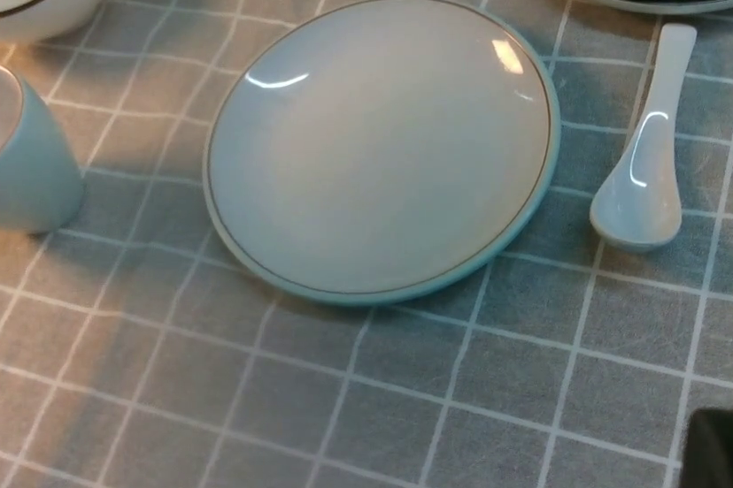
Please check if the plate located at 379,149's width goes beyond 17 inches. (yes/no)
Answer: no
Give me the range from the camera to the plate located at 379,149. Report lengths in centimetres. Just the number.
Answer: 41.5
